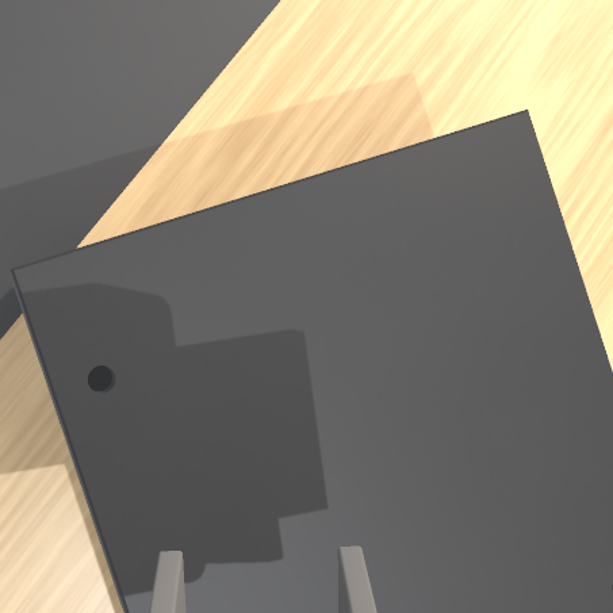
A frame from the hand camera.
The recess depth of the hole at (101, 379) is 6 mm.
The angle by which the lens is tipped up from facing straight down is 19 degrees.
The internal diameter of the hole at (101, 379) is 5 mm.
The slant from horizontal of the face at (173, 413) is 0 degrees.
